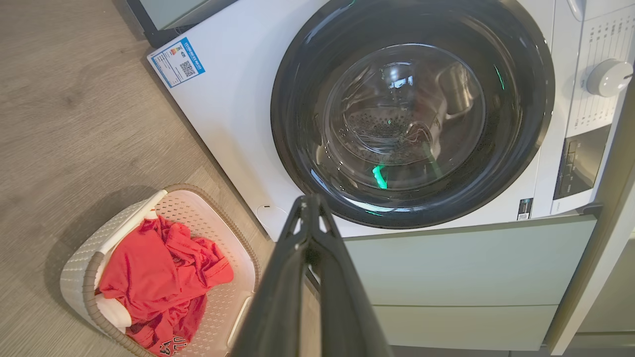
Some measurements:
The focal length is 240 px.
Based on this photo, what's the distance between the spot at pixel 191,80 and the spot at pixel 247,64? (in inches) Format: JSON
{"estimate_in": 6}
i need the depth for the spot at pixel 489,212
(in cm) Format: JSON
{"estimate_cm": 55}
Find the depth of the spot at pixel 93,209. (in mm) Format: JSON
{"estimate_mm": 391}
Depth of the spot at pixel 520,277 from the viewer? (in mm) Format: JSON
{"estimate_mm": 685}
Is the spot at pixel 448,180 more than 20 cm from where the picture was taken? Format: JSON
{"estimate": true}
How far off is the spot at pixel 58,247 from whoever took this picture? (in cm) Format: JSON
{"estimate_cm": 34}
